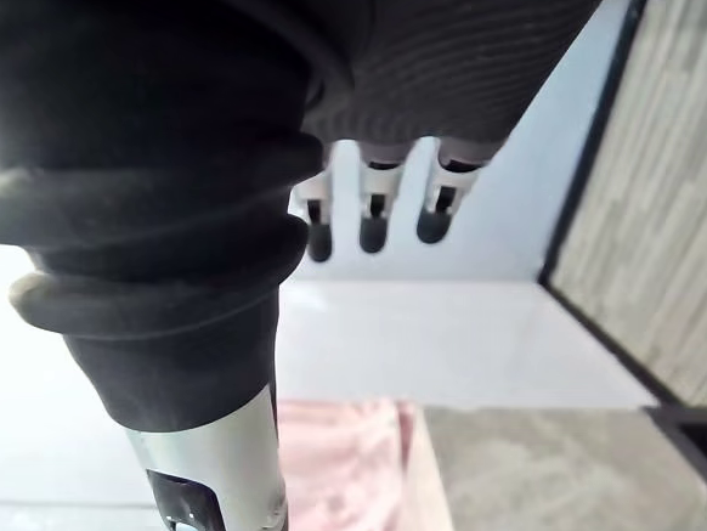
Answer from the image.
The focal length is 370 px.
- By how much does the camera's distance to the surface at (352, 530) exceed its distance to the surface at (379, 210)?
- 14.4 in
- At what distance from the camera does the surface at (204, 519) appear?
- 2.7 in
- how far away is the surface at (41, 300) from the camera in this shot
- 1.9 in
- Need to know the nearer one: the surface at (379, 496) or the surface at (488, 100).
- The surface at (488, 100)
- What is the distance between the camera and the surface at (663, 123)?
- 32.7 in
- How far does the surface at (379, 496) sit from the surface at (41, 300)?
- 25.1 in
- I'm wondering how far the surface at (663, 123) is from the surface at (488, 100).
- 40.8 in
